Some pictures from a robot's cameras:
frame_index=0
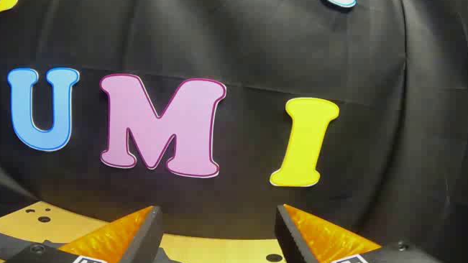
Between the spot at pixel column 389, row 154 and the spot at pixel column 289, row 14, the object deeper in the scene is the spot at pixel column 389, row 154.
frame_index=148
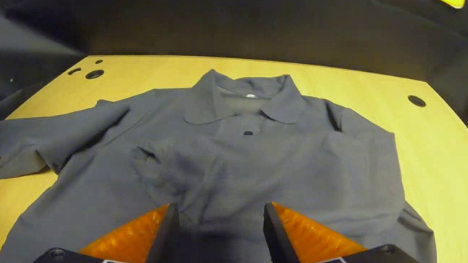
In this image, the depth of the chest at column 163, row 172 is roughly 0.28m.
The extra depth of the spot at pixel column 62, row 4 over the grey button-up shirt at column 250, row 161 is 0.08m.
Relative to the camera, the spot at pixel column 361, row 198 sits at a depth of 0.24m.
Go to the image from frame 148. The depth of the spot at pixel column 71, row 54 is 0.55m.
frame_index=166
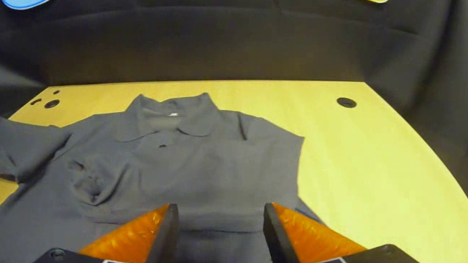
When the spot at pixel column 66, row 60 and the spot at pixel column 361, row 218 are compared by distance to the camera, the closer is the spot at pixel column 361, row 218.
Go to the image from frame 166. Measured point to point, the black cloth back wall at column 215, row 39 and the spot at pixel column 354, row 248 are 0.55m apart.
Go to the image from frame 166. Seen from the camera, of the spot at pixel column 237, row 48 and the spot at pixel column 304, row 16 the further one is the spot at pixel column 237, row 48.
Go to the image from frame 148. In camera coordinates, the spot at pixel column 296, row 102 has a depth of 0.42m.
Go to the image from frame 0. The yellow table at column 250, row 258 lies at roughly 0.64m from the camera.
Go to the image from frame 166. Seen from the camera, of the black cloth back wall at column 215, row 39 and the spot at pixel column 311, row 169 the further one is the black cloth back wall at column 215, row 39.
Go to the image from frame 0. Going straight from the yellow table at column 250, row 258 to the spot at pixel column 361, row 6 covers 1.03m.
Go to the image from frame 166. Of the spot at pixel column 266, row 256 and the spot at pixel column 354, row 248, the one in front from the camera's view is the spot at pixel column 354, row 248.
